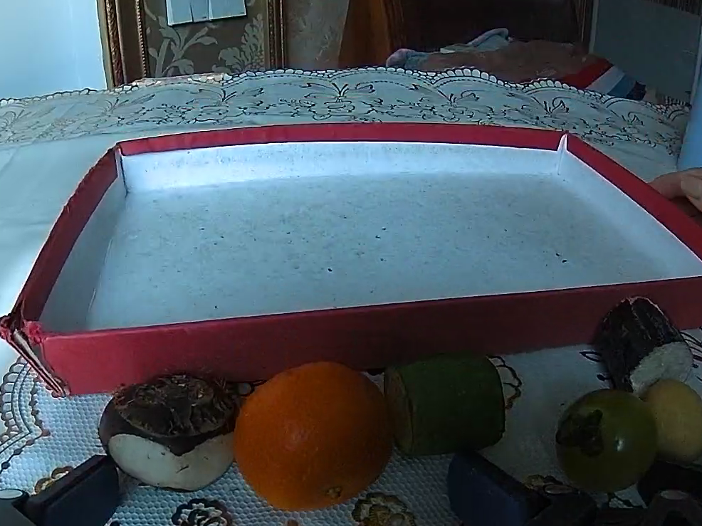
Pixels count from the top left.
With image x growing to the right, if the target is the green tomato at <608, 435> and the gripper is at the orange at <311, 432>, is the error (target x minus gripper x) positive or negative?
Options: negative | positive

positive

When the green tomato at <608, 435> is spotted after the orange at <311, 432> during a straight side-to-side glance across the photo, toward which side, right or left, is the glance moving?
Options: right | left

right

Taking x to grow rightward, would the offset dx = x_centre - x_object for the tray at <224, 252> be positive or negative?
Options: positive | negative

positive

